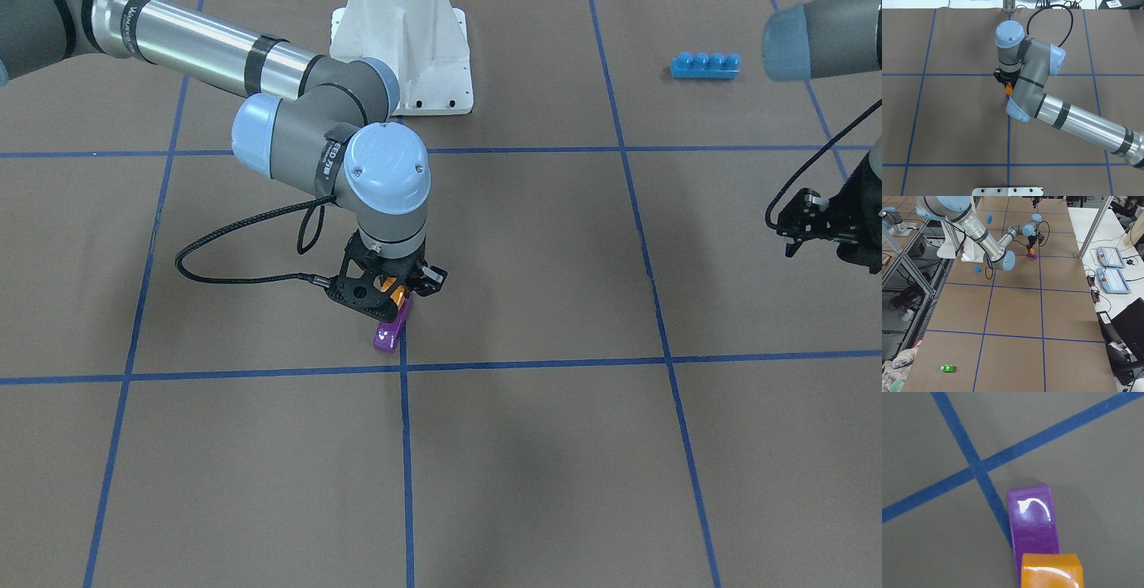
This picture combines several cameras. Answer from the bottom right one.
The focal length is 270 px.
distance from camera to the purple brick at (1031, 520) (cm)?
18.5
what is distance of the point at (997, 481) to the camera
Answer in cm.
21.1
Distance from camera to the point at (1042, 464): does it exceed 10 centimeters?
yes
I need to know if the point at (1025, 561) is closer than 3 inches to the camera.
no
